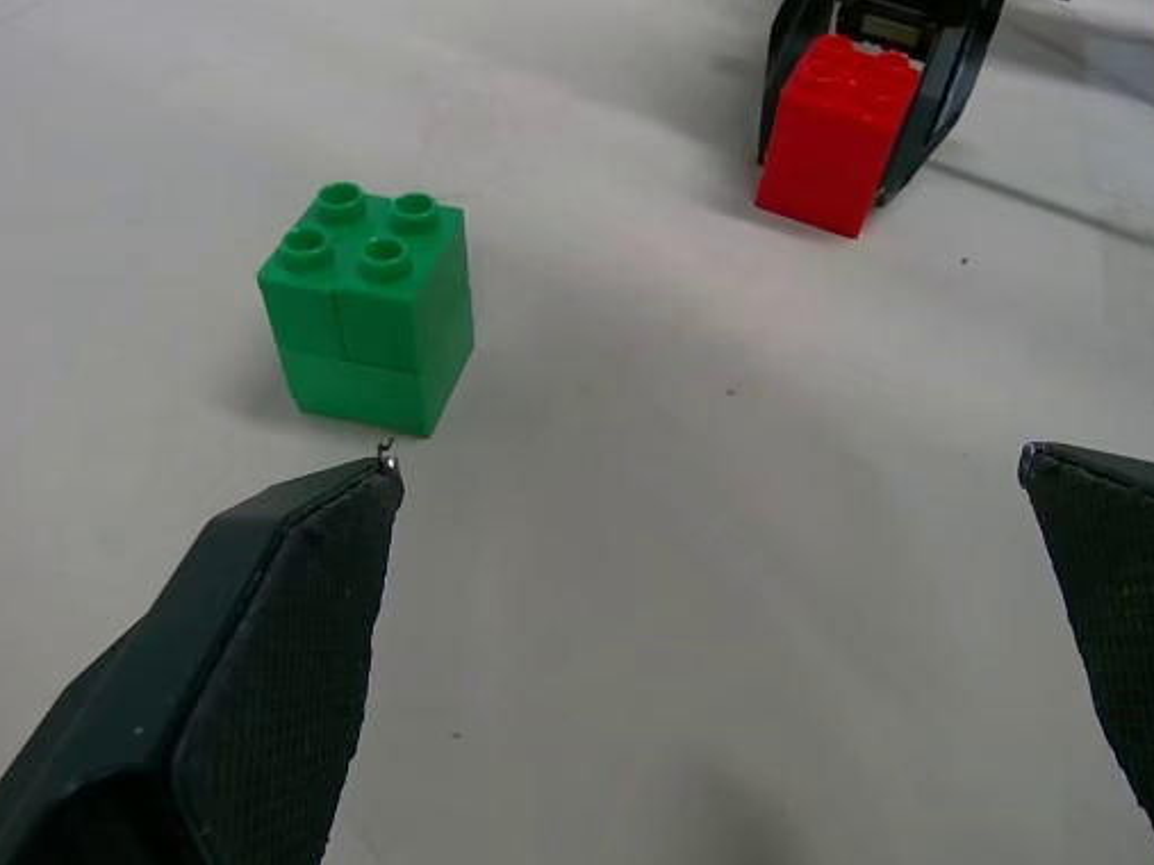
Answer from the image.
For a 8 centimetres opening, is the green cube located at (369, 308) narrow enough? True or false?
True
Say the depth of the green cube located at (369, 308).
Estimated at 6.4 inches.
